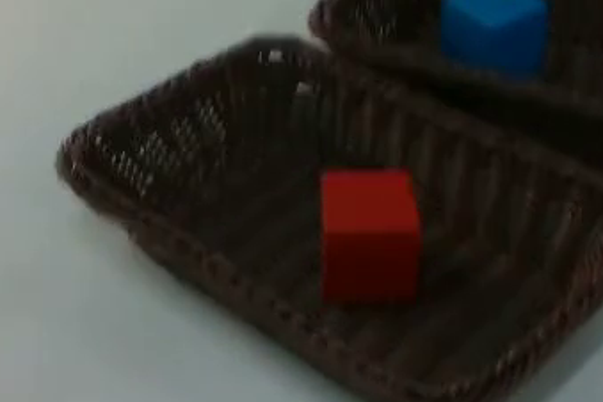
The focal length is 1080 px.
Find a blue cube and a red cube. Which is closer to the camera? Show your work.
Blue cube: at (495, 22), depth ≈ 68.2 cm
Red cube: at (372, 223), depth ≈ 54.5 cm
Comparison: 54.5 < 68.2
Closer: red cube
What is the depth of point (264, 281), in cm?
58.7
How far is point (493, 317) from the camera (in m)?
0.562
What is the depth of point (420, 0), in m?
0.788
